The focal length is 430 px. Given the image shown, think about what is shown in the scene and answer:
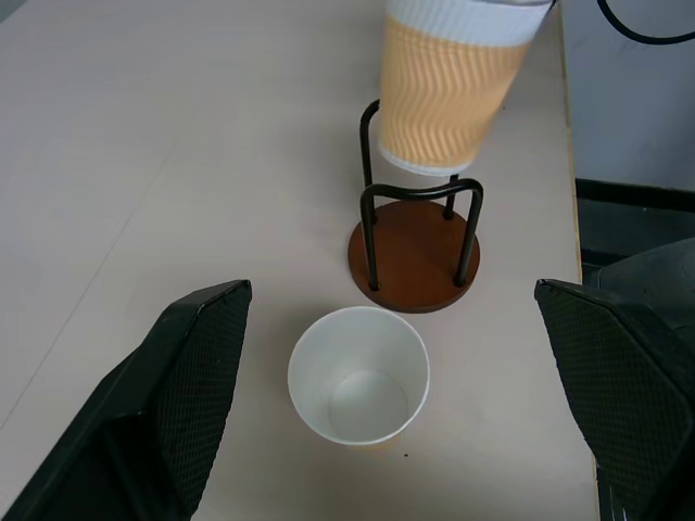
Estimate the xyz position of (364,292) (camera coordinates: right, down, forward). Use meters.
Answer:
(0.013, 0.023, 0.328)

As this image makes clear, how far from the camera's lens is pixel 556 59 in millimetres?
458

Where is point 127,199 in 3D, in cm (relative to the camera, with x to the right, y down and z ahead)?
(-21.2, -6.2, 41.1)

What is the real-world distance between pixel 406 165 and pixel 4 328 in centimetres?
35.0

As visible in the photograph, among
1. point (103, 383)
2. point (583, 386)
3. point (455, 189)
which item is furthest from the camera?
point (455, 189)

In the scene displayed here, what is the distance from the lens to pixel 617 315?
0.244 ft

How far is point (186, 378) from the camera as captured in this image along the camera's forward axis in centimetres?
6.8

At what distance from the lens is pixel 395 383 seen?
294 millimetres

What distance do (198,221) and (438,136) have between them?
24.5 centimetres

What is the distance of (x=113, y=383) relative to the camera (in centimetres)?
6.3

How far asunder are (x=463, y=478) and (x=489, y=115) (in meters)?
0.217

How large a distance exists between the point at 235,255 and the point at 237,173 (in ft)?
0.314

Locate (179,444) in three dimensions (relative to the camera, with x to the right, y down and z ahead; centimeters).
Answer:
(-2.6, 2.8, 6.6)

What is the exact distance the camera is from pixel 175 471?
0.213ft

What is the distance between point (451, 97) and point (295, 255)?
0.631ft

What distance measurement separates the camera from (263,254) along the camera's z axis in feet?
1.186

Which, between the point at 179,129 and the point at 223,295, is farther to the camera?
the point at 179,129

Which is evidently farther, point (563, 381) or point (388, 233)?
point (388, 233)

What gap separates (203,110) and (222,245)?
190 mm

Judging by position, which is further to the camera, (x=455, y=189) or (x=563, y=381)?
(x=455, y=189)

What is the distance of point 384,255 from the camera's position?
34.0 cm

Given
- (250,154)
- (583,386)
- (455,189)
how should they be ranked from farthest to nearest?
(250,154) → (455,189) → (583,386)

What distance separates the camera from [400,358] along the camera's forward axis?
0.264 metres
